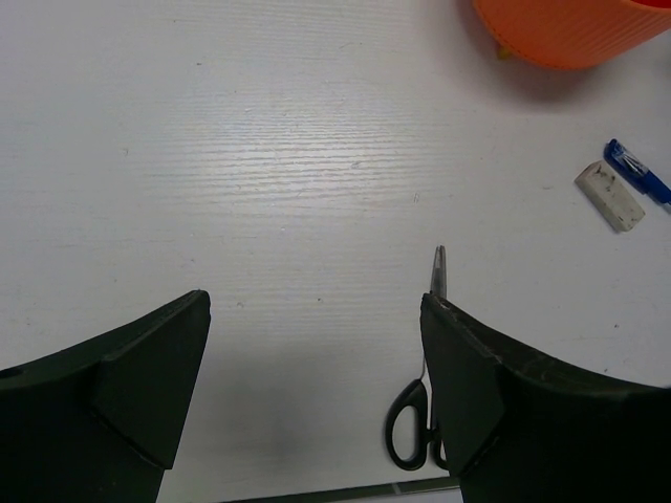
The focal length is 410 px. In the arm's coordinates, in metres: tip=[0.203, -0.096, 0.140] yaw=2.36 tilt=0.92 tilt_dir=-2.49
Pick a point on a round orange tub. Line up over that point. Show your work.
Round orange tub: at (558, 34)
Where the gripper would land: (287, 285)
Offset right in the picture: about 0.160 m
Offset up in the picture: about 0.154 m
Picture right, in the arm's axes = (cos(yaw), sin(yaw)) = (cos(2.36), sin(2.36)) = (-0.710, 0.704)
Picture up, in the arm's axes = (-sin(yaw), cos(yaw)) = (-0.704, -0.710)
Move = offset right * picture right + offset up * picture up = 0.160 * (-0.710, 0.704) + 0.154 * (-0.704, -0.710) = (-0.222, 0.003) m
Target = tip + move = (0.203, -0.096) + (-0.222, 0.003) = (-0.019, -0.093) m
Distance to move = sqrt((-0.222)^2 + 0.003^2) = 0.222 m
Already lined up (within 0.02 m)? 0.222 >= 0.02, so no
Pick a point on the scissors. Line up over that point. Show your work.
Scissors: at (415, 397)
Where the gripper would land: (287, 285)
Offset right in the picture: about 0.090 m
Offset up in the picture: about -0.080 m
Picture right, in the arm's axes = (cos(yaw), sin(yaw)) = (cos(2.36), sin(2.36)) = (-0.710, 0.704)
Picture up, in the arm's axes = (-sin(yaw), cos(yaw)) = (-0.704, -0.710)
Move = offset right * picture right + offset up * picture up = 0.090 * (-0.710, 0.704) + (-0.080) * (-0.704, -0.710) = (-0.008, 0.120) m
Target = tip + move = (0.203, -0.096) + (-0.008, 0.120) = (0.195, 0.024) m
Distance to move = sqrt((-0.008)^2 + 0.120^2) = 0.120 m
Already lined up (within 0.02 m)? 0.120 >= 0.02, so no
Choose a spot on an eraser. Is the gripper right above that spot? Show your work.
Eraser: at (600, 182)
Where the gripper would land: (287, 285)
Offset right in the picture: about 0.228 m
Offset up in the picture: about 0.074 m
Picture right, in the arm's axes = (cos(yaw), sin(yaw)) = (cos(2.36), sin(2.36)) = (-0.710, 0.704)
Picture up, in the arm's axes = (-sin(yaw), cos(yaw)) = (-0.704, -0.710)
Move = offset right * picture right + offset up * picture up = 0.228 * (-0.710, 0.704) + 0.074 * (-0.704, -0.710) = (-0.214, 0.108) m
Target = tip + move = (0.203, -0.096) + (-0.214, 0.108) = (-0.011, 0.012) m
Distance to move = sqrt((-0.214)^2 + 0.108^2) = 0.240 m
Lined up (within 0.02 m)? 0.240 >= 0.02, so no
